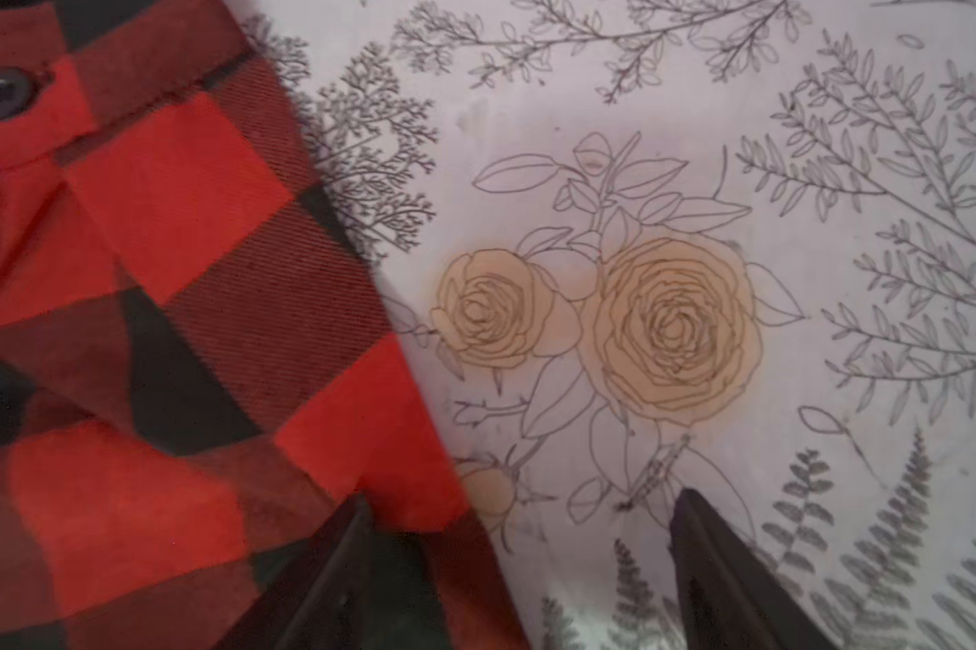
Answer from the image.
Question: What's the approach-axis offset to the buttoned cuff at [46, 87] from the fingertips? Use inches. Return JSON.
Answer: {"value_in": 2.3}

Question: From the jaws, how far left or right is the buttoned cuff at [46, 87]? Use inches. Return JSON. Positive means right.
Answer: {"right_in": -4.5}

